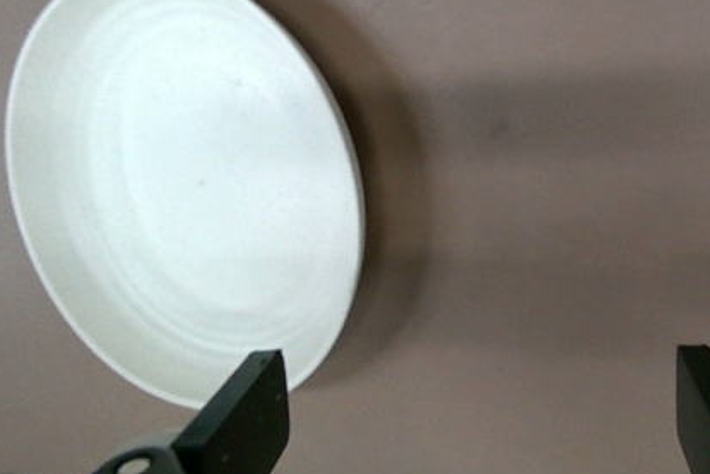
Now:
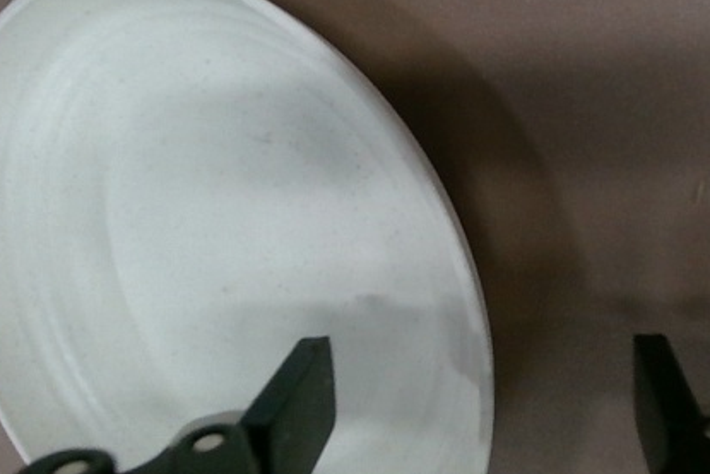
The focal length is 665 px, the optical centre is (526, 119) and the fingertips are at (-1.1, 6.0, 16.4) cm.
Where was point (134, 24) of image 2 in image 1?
[154, 0]
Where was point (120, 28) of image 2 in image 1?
[145, 1]
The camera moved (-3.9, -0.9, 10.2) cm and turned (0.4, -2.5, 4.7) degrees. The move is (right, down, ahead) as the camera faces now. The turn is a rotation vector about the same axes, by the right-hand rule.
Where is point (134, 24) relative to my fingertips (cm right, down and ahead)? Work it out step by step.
In image 1: (154, 0)
Lens distortion: small
Corrected for the turn = (154, 0) rotated by (-0.4, 2.5, -4.7) degrees = (184, 36)
Parallax in x = 184 - 134 = 50 px
Pixels from centre = 184 - 526 = -342 px
Depth = (focal length * move right - pixels from centre * move ahead) / parallax = (665 * (-3.9) - (-342) * 10.2) / 50 = (-2593.5 - (-3488.4)) / 50 = 894.9 / 50 = 17.9 cm
Right of the camera = (x - centre x) * depth / focal length = (134 - 526) * 17.9 / 665 = -10.6 cm
Down from the camera = (y - centre y) * depth / focal length = (24 - 119) * 17.9 / 665 = -2.6 cm
Offset = (right, down, depth) - fingertips = (-10.6, -2.6, 17.9) - (-1.1, 6.0, 16.4) = (-9.5, -8.6, 1.5) cm
Would closing now pinch that exact spot? no
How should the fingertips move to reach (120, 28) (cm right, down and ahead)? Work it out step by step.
In image 1: (145, 1)
Lens distortion: small
Corrected for the turn = (145, 1) rotated by (-0.4, 2.5, -4.7) degrees = (175, 38)
Parallax in x = 175 - 120 = 55 px
Pixels from centre = 175 - 526 = -351 px
Depth = (focal length * move right - pixels from centre * move ahead) / parallax = (665 * (-3.9) - (-351) * 10.2) / 55 = (-2593.5 - (-3580.2)) / 55 = 986.7 / 55 = 17.9 cm
Right of the camera = (x - centre x) * depth / focal length = (120 - 526) * 17.9 / 665 = -10.9 cm
Down from the camera = (y - centre y) * depth / focal length = (28 - 119) * 17.9 / 665 = -2.4 cm
Offset = (right, down, depth) - fingertips = (-10.9, -2.4, 17.9) - (-1.1, 6.0, 16.4) = (-9.8, -8.4, 1.5) cm
Would closing now pinch that exact spot? no
